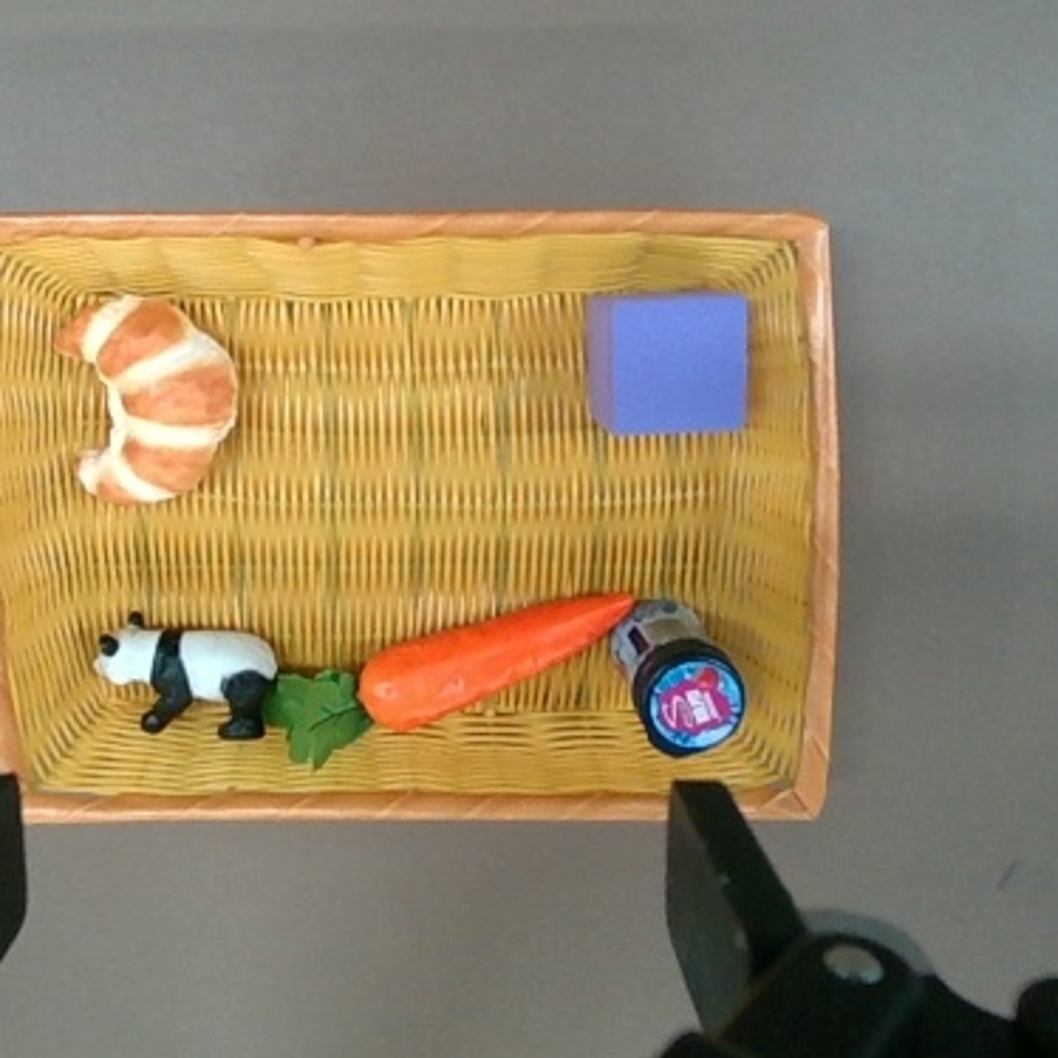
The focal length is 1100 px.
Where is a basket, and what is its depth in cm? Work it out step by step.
Pixel: (414, 476)
Endpoints: (390, 216), (390, 816)
Apparent size = 816 - 216 = 600 px
True size ~ 27.8 cm
Distance from the camera = focal length * true size / apparent size = 1100 * 27.8 / 600 = 51.0 cm
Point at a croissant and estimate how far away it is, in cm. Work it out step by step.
Pixel: (168, 374)
Endpoints: (132, 294), (171, 497)
Apparent size = sqrt((171 - 132)**2 + (497 - 294)**2) = 207 px
True size ~ 9.7 cm
Distance from the camera = focal length * true size / apparent size = 1100 * 9.7 / 207 = 51.5 cm
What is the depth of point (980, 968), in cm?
60.0
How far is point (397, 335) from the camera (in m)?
0.549
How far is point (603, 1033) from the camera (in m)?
0.603
